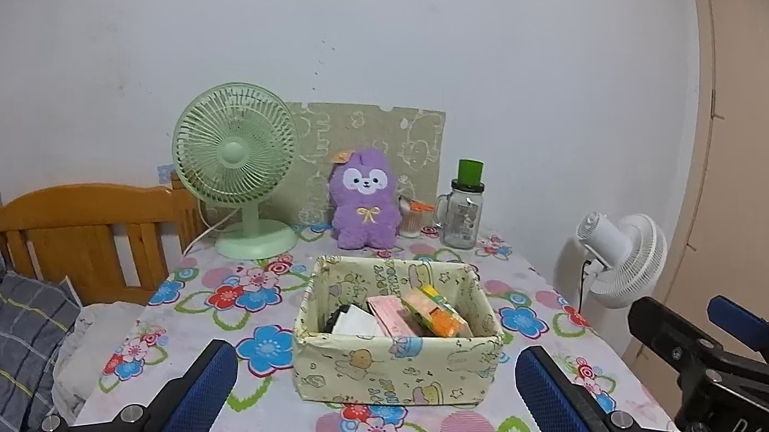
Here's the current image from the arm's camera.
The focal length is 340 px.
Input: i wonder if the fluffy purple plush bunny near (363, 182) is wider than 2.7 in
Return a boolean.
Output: True
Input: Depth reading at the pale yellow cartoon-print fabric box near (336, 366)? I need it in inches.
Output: 11 in.
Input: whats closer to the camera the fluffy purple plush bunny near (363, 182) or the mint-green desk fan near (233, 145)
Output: The mint-green desk fan.
